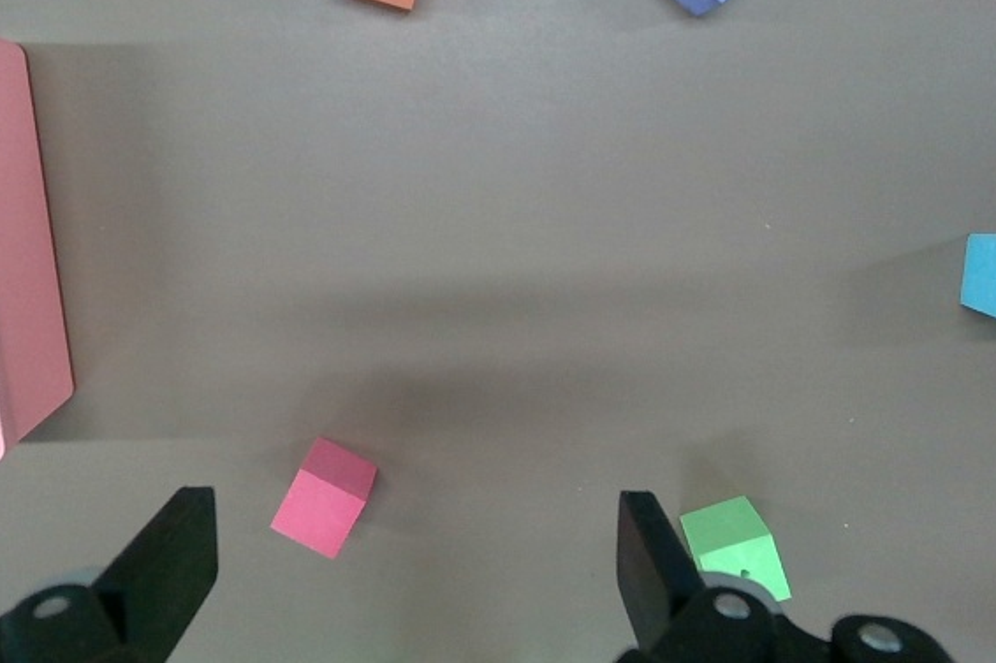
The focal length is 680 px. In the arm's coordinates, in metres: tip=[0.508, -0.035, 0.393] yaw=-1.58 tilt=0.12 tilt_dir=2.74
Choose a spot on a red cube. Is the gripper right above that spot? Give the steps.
Red cube: at (322, 495)
Going straight down, the gripper lands at: (472, 228)
Gap right in the image ≈ -0.121 m
Gap up in the image ≈ -0.203 m
Image right, in the arm's axes = (cos(yaw), sin(yaw)) = (cos(-1.58), sin(-1.58)) = (-0.009, -1.000)
Image up, in the arm's axes = (-sin(yaw), cos(yaw)) = (1.000, -0.009)
Move = gap right × image right + gap up × image up = -0.121 × (-0.009, -1.000) + (-0.203) × (1.000, -0.009) = (-0.202, 0.123) m
New position = tip + move = (0.508, -0.035) + (-0.202, 0.123) = (0.306, 0.088) m
Distance to move = √((-0.202)² + 0.123²) = 0.237 m
Lined up (within 0.02 m)? 0.237 ≥ 0.02, so no
